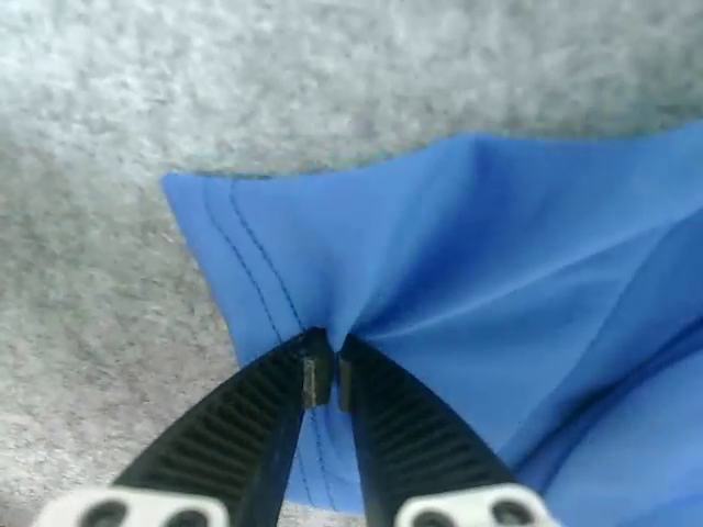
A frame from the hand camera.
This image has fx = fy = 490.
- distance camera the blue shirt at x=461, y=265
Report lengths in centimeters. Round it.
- 10 centimeters.
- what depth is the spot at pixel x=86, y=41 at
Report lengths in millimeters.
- 80 millimeters.
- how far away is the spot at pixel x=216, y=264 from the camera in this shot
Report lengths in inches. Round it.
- 4 inches.
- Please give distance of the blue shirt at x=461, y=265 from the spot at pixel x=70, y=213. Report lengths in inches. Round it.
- 3 inches.
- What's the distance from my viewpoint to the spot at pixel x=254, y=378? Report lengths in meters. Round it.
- 0.10 meters.
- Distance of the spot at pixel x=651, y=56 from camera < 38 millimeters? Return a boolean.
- False
